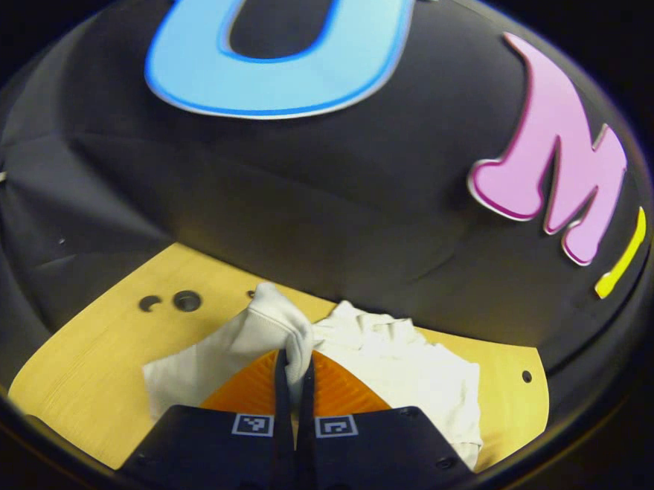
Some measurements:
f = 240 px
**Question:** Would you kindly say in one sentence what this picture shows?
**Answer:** The picture shows a gripper pinching a white cloth on a pale yellowish surface, with a dark backdrop bearing colourful letters behind it.

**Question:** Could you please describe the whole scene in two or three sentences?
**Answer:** A gripper with dark jaws and orange fingertips is holding part of a white cloth that lies on a light, wood-toned surface with a few dark holes in it. Behind the surface is a dark, slightly wrinkled covering. Colourful letter-shaped decorations in blue, pink and yellow are attached to it.

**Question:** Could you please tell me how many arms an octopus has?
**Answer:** An octopus has eight arms.

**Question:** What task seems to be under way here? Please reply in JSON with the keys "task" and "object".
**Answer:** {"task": "picking up or arranging a piece of fabric with a gripper", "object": "white cloth"}

**Question:** The spot at (175,233) is it farther from camera than the point at pixel (411,369)?
**Answer:** Yes

